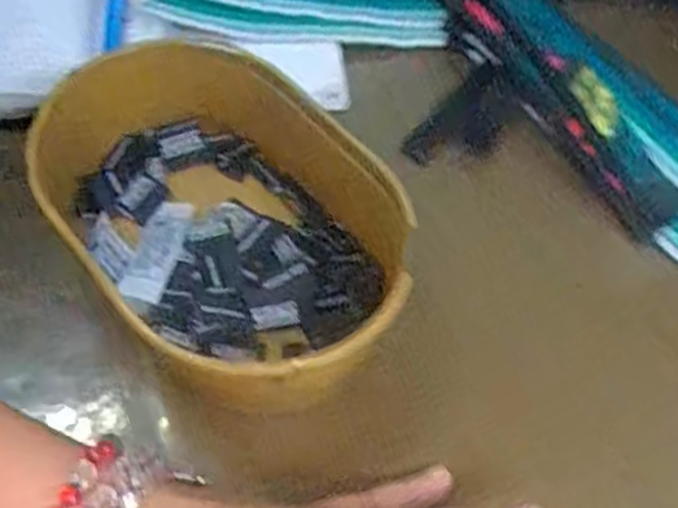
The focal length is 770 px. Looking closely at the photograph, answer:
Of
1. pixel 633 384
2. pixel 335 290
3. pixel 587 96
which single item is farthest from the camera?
pixel 587 96

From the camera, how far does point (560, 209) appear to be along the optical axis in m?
0.41

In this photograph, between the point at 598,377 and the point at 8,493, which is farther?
the point at 598,377

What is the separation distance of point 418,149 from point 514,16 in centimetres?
10.2

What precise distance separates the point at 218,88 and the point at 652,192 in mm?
234

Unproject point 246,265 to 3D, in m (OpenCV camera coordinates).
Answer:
(-0.044, 0.005, 0.367)

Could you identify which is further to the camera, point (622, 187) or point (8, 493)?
point (622, 187)

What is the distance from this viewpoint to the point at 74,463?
0.27 metres

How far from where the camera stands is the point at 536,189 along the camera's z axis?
40.9cm

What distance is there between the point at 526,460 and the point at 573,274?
9.7 centimetres

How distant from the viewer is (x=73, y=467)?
10.49 inches

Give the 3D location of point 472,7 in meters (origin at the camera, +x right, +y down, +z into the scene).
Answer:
(0.078, -0.145, 0.457)

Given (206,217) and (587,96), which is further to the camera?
(587,96)

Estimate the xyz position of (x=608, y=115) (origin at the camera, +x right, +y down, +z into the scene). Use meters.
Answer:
(0.146, -0.075, 0.425)

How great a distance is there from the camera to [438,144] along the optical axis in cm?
42.2

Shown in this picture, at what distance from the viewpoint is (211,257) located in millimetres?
374

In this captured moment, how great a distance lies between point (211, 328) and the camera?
347mm

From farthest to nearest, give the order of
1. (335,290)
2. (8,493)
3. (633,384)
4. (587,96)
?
(587,96) → (633,384) → (335,290) → (8,493)

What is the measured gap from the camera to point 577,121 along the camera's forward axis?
424 mm

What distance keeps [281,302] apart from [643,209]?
0.20 meters

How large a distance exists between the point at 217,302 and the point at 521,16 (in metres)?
0.25

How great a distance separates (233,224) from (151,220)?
0.04m

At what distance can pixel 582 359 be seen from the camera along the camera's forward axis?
393 millimetres
